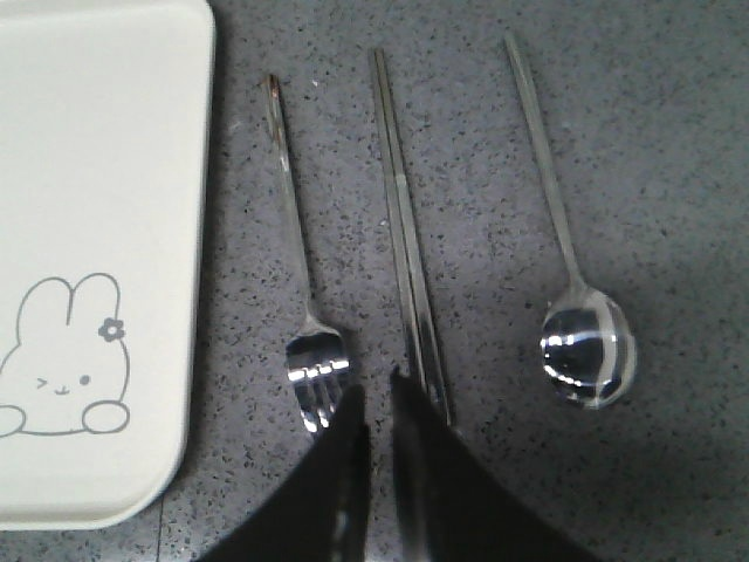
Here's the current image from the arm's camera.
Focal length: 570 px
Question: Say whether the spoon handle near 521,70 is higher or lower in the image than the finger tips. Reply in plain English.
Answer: The spoon handle near 521,70 is higher in the image.

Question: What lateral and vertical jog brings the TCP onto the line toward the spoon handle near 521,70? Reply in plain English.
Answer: It needs 0.068 meters to the right and 0.062 meters up.

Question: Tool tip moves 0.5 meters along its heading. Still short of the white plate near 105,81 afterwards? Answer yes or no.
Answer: no

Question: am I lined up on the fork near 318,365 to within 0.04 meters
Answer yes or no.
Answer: no

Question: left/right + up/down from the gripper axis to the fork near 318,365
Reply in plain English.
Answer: The alignment correction needed for the fork near 318,365 in the end effector's frame is 0.025 meters to the left and 0.047 meters down.

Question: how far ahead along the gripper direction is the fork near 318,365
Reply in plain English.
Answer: 0.105 meters ahead.

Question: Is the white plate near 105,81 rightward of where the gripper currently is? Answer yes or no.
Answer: no

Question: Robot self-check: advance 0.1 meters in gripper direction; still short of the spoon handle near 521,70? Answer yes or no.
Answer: yes

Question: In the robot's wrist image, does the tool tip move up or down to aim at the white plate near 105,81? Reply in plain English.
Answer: Up, in its own frame.

